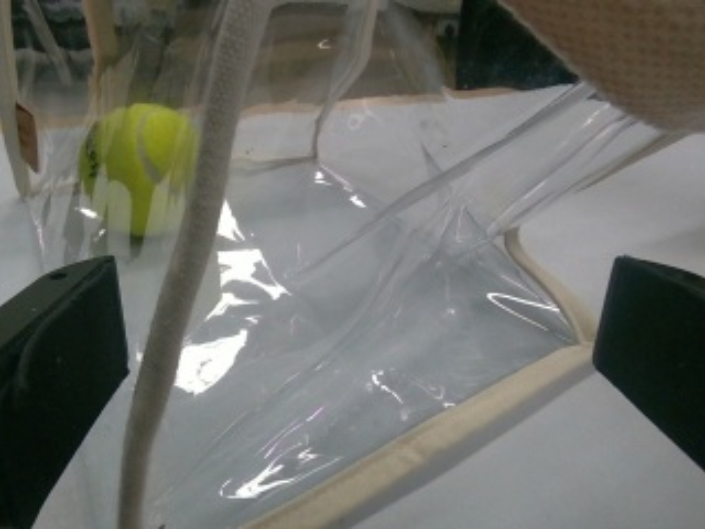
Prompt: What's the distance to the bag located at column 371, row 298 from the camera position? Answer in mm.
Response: 233 mm

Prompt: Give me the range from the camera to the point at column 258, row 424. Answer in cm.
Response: 16.5 cm

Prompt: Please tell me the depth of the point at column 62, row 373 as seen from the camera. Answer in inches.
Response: 2.7 in

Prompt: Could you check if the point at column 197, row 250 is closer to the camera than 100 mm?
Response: yep

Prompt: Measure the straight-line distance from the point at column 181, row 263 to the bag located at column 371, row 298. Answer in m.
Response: 0.167 m

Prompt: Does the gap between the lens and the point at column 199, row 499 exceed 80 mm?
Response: yep

